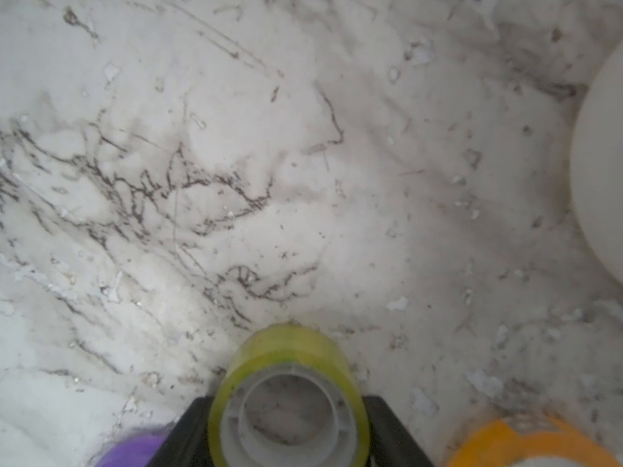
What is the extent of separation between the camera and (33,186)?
0.283 ft

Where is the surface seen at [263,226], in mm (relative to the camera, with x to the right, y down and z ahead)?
(-15, -2, 93)

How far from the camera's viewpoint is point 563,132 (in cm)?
9.7

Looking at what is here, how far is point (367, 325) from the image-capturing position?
0.097 metres

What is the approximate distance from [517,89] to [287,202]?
0.070 metres

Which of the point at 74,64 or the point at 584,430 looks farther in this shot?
the point at 584,430

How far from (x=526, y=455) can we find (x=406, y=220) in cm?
7.2

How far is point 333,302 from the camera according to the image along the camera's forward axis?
0.096 m

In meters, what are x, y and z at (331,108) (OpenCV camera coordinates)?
(0.005, -0.033, 0.092)

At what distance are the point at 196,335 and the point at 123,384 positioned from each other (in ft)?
0.093

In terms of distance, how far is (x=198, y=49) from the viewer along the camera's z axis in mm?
87

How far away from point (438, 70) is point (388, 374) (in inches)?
3.30

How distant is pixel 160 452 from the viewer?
0.067m

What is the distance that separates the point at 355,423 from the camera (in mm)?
80

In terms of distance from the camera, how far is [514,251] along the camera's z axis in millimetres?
99

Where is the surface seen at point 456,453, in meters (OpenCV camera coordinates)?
(0.045, 0.064, 0.103)

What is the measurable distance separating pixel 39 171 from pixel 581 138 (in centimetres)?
15.7

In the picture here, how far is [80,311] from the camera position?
3.55 inches
